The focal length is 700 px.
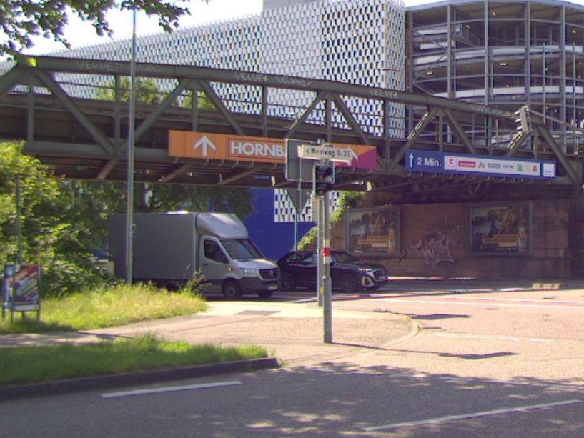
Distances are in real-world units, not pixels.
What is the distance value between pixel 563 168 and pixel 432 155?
8.46 meters

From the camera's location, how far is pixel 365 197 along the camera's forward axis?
1729 inches

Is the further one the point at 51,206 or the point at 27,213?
the point at 51,206

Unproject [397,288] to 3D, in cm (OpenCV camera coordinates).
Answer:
(400, 250, 2633)

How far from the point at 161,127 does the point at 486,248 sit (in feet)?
60.9

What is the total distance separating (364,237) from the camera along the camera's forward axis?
1715 inches

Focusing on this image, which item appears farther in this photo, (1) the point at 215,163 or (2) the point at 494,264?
(2) the point at 494,264

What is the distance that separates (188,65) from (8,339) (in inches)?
794

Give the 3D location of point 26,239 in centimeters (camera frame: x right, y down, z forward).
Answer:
(-737, 56, 2231)

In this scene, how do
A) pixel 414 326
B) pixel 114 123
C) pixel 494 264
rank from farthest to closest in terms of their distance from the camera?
pixel 494 264
pixel 114 123
pixel 414 326

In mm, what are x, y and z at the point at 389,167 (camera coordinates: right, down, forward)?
(4588, -2339, 33037)

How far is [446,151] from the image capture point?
3367 cm

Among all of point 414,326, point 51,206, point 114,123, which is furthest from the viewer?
point 114,123

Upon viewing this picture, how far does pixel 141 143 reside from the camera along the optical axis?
29.9 m

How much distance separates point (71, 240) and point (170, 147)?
671 cm

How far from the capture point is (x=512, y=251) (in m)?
38.0

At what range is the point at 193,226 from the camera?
85.9 feet

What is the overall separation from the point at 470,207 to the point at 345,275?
47.8 ft

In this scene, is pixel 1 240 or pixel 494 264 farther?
pixel 494 264

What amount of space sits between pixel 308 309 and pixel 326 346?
5301mm

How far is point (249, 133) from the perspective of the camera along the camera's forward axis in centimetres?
3069

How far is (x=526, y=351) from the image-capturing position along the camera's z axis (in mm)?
10515

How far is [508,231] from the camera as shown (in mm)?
37934
